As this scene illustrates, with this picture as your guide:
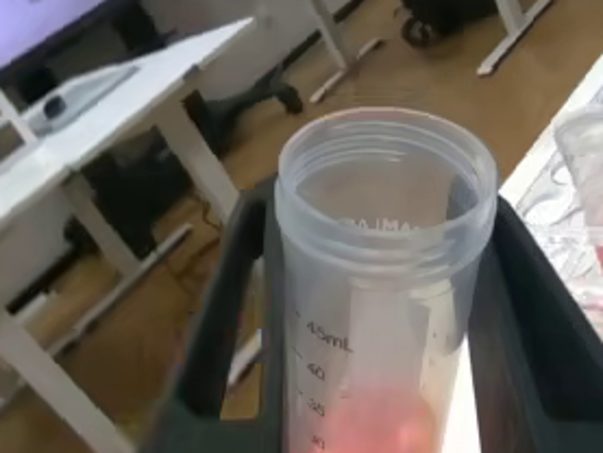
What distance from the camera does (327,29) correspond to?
10.740 ft

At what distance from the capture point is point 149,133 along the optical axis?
10.936 ft

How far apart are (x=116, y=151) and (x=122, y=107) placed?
1657 mm

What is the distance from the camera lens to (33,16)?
271.5 centimetres

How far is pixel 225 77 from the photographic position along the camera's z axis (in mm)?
3739

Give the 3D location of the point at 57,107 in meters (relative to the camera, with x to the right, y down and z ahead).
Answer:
(-0.683, -0.333, 1.982)

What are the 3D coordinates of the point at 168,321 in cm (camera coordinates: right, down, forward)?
(-43.0, 30.8, 229.1)

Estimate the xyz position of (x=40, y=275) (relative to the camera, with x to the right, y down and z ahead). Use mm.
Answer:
(-1175, 221, 3181)

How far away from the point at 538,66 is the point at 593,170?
2.237 metres

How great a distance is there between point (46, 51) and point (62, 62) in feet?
0.841

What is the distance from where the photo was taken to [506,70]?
2498mm

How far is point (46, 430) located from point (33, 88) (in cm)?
143.3

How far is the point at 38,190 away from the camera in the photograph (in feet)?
4.604

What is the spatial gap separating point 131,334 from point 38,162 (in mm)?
913

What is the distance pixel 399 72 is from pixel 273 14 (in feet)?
3.987

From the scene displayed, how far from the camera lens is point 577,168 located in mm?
332

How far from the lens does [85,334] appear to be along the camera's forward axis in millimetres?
2539

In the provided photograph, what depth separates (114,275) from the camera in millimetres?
2848
